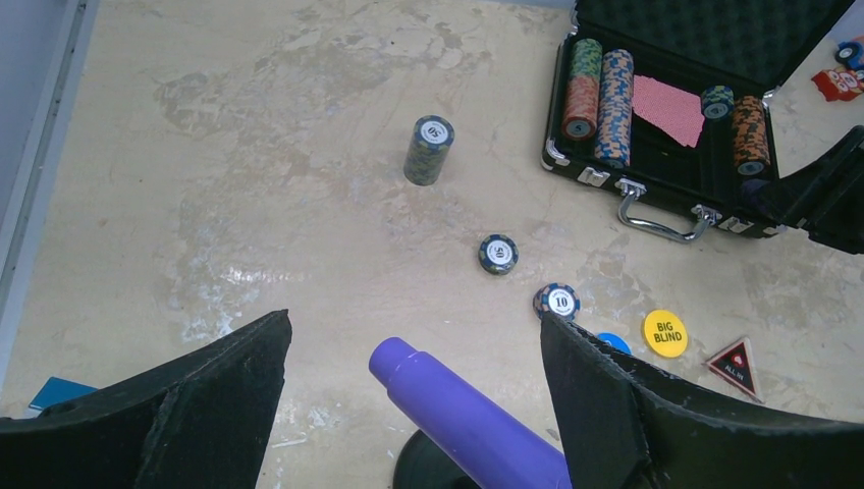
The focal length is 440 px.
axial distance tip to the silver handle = 28.8 centimetres.
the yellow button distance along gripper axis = 15.6 centimetres.
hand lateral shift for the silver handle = 22.5 centimetres to the right.
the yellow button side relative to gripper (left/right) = Right.
